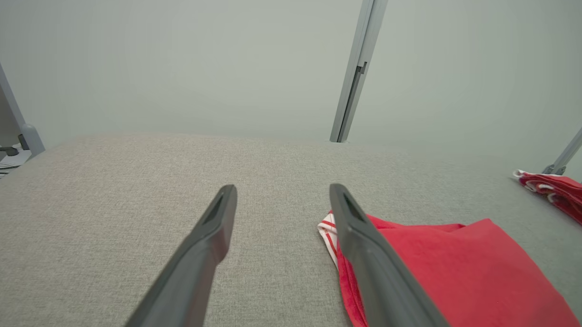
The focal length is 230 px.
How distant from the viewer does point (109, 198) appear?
27.6cm

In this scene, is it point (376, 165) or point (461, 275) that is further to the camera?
point (376, 165)

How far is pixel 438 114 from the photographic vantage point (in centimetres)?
78.1

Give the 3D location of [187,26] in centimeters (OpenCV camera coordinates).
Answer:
(-25.6, -33.8, 56.1)

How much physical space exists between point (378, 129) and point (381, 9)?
0.353 metres

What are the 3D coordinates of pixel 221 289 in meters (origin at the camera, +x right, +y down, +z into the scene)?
(-0.060, 0.109, 0.203)

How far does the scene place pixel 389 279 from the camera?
2.52 inches

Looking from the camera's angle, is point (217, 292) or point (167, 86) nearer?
point (217, 292)

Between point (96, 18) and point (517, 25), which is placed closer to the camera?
point (96, 18)

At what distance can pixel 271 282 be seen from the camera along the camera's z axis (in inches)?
8.35

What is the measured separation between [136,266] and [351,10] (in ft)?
2.236

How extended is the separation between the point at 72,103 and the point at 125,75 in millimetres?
184

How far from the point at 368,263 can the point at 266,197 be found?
0.788 ft

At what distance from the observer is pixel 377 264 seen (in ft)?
0.224

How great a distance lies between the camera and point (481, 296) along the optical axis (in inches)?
7.48

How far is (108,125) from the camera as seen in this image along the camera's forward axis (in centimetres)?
66.6

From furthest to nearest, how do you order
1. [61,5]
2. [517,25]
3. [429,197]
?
[517,25] → [61,5] → [429,197]

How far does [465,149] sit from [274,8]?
0.822 metres

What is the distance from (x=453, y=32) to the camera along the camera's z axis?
642 mm

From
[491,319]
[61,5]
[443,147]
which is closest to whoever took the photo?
[491,319]

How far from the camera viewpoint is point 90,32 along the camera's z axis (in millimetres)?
536

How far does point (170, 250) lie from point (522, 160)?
4.146ft

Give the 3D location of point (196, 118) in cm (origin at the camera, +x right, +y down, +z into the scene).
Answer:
(-28.1, -13.5, 68.7)
